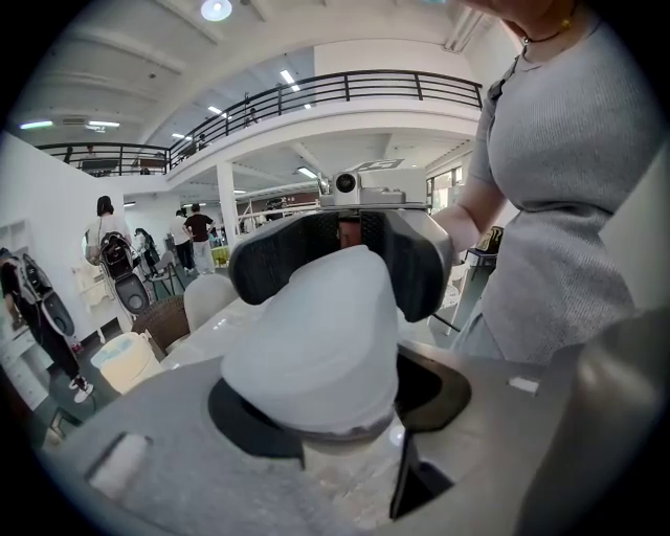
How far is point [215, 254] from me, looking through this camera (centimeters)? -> The depth is 388.9 cm.
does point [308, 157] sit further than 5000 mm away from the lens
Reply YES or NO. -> NO
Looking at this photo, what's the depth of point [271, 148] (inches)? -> The camera is 95.6 in from point [271, 148].
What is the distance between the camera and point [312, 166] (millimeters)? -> 4399 mm or so.
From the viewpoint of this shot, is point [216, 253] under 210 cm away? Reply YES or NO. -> NO
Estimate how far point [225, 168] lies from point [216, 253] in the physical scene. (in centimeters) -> The distance is about 243.6 cm.
